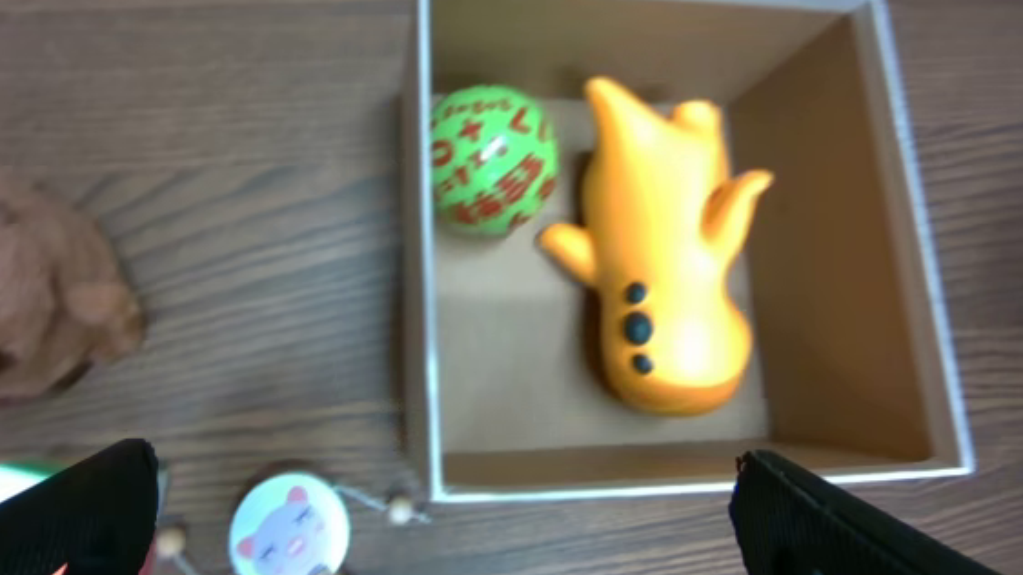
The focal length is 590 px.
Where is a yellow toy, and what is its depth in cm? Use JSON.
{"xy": [652, 252], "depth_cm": 24.8}
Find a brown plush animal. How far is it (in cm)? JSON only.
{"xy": [0, 302], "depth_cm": 17.9}
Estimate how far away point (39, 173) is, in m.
0.277
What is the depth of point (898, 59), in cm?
35.9
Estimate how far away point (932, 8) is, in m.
0.370
